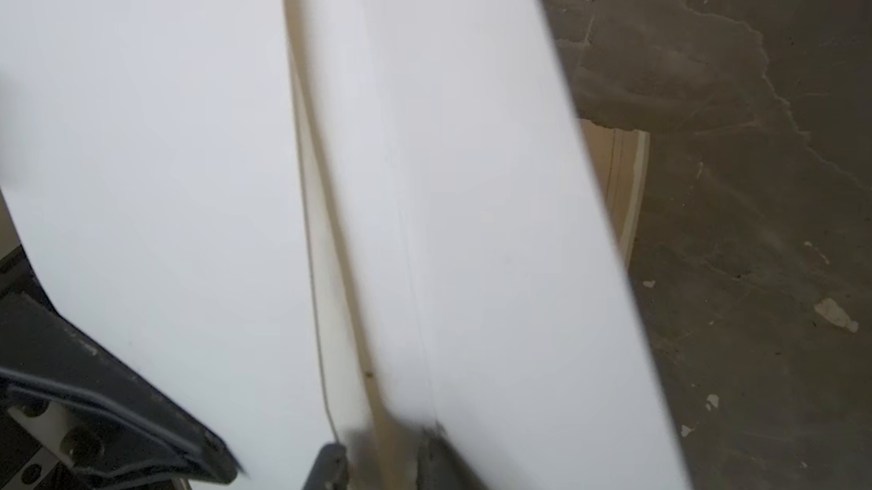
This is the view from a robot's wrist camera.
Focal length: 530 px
**Question:** The paper @ [132, 64], left or right of the fingertips, and how much?
**Answer:** 41 mm to the left.

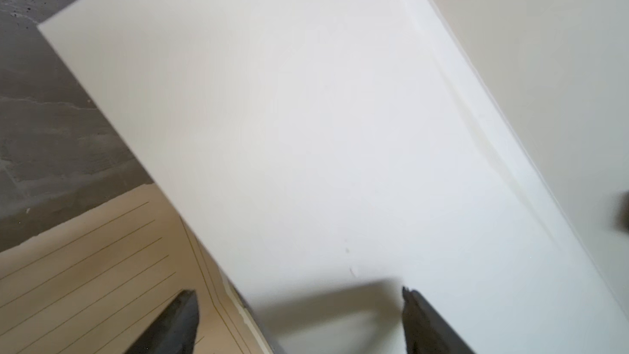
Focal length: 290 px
**Question:** The letter paper @ [58, 295], left or right of the fingertips, and how much?
**Answer:** 123 mm to the left.

